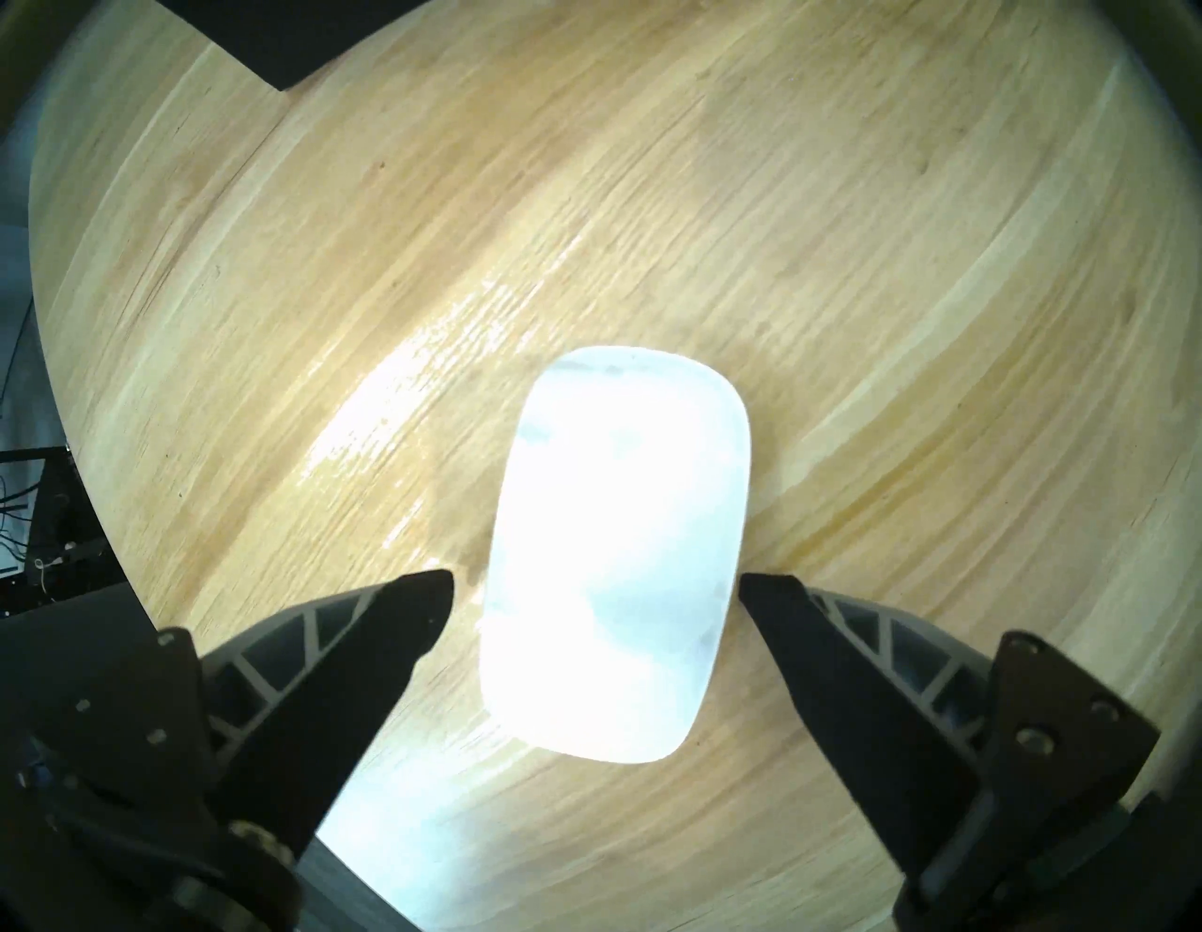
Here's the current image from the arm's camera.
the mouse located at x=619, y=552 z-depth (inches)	4.2
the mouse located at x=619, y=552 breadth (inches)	2.3
